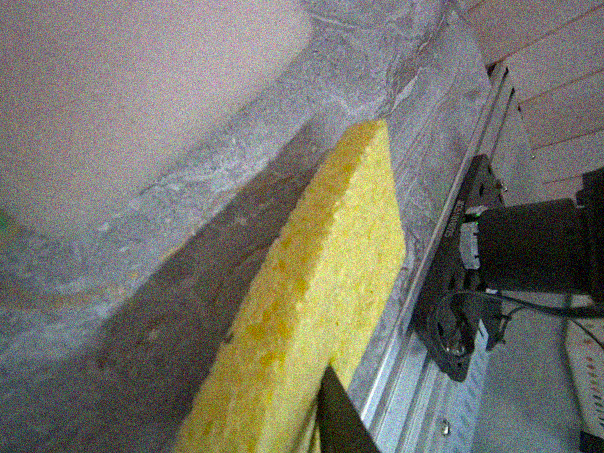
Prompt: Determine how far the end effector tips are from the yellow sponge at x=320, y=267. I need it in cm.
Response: 5.0 centimeters

